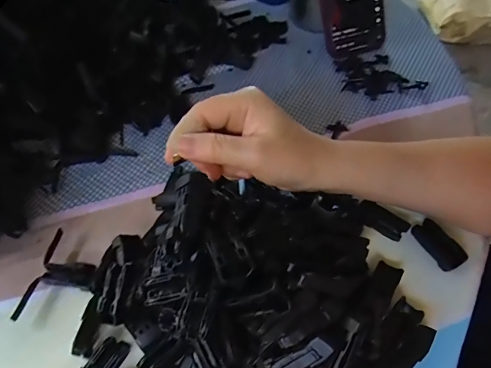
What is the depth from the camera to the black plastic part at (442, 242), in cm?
32.9
